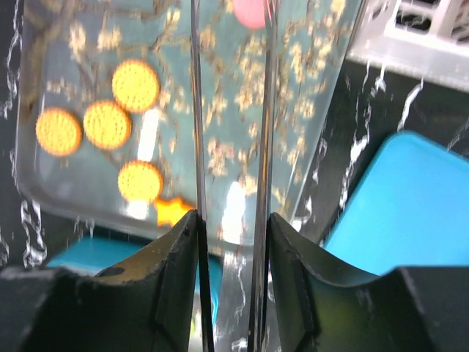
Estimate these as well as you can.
**Question:** Does the orange cookie located at x=135, y=84 appear to the left or to the right of the pink cookie located at x=245, y=14 in the frame?
**Answer:** left

**Question:** Up or down in the image: which way must the orange cookie located at x=135, y=84 move to reach the pink cookie located at x=245, y=14?
**Answer:** up

**Question:** gripper goes 10 centimeters forward, fingertips past the orange cookie located at x=135, y=84? (Y/N)
**Answer:** N

